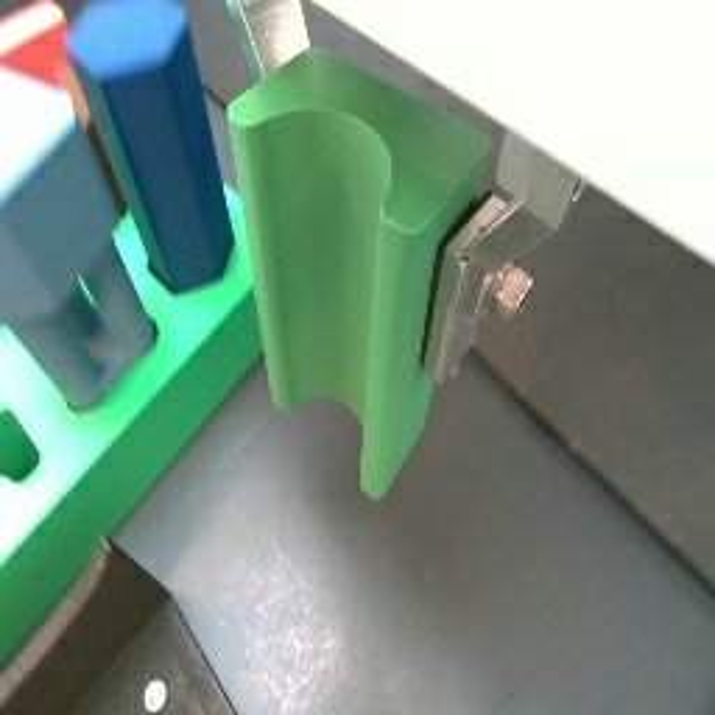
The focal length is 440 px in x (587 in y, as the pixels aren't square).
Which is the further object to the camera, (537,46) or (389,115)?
(389,115)

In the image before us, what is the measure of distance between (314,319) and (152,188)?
0.338 ft

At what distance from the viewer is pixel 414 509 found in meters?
0.25

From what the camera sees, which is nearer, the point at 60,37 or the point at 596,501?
the point at 596,501

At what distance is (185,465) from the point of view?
260 millimetres

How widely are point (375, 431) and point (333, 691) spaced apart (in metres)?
0.12

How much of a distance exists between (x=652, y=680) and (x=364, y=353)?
196mm

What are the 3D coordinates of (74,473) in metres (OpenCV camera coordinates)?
(-0.130, 0.041, 0.204)

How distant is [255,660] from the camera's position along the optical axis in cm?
21.6

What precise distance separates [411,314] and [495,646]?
171mm

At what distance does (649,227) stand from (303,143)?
206 mm

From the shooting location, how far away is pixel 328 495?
252mm

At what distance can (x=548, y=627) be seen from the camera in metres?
0.22

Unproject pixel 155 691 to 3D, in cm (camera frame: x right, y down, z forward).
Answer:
(-9.0, 11.6, 20.0)

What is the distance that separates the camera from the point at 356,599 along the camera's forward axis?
229 millimetres

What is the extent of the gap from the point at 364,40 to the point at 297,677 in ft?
1.03

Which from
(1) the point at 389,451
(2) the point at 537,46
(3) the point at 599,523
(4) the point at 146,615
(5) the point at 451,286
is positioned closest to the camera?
(2) the point at 537,46

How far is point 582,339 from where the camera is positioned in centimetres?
25.1

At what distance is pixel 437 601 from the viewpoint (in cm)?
22.9

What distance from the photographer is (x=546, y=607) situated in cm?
22.8

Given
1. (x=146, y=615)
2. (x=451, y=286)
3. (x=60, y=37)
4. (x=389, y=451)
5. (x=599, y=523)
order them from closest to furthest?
(x=451, y=286) < (x=389, y=451) < (x=146, y=615) < (x=599, y=523) < (x=60, y=37)

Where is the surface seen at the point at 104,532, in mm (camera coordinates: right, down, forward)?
(-133, 71, 235)

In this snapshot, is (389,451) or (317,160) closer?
(317,160)
